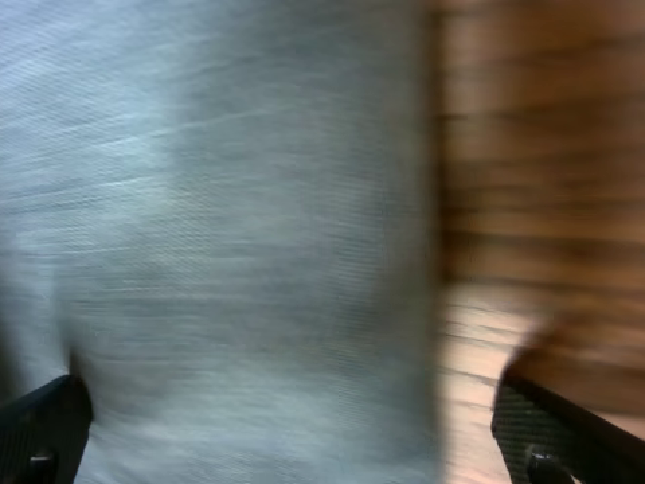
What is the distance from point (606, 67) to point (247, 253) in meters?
0.075

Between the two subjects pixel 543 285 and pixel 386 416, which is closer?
pixel 543 285

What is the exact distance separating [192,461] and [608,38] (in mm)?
143

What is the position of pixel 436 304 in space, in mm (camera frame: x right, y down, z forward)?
(24, 13, 96)

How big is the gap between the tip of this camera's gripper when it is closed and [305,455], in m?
0.035

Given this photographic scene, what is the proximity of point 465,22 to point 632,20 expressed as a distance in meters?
0.023

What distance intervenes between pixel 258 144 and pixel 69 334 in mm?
86

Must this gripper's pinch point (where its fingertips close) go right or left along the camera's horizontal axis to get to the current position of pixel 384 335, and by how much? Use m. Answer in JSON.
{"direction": "right", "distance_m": 0.021}

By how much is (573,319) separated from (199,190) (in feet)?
0.271

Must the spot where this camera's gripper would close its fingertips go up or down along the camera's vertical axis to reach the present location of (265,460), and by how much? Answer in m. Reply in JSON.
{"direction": "down", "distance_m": 0.028}

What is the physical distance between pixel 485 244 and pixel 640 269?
26 millimetres

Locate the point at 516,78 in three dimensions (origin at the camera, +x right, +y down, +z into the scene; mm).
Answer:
(32, -27, 75)

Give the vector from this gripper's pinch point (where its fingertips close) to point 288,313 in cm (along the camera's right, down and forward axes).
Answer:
(-0.1, -1.7, 1.0)

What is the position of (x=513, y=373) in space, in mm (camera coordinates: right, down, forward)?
(41, 28, 97)

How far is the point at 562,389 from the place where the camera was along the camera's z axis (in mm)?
96

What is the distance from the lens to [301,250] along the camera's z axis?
0.098 m

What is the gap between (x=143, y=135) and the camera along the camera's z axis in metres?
0.096

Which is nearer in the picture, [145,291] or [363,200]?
[363,200]

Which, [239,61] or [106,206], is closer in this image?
[239,61]

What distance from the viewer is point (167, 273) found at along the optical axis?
0.109 meters

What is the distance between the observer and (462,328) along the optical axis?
0.319 feet

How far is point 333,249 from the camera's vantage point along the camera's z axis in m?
0.096

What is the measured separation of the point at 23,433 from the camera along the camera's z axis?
0.227 feet

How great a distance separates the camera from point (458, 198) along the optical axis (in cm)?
8.6

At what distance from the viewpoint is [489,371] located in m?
0.099
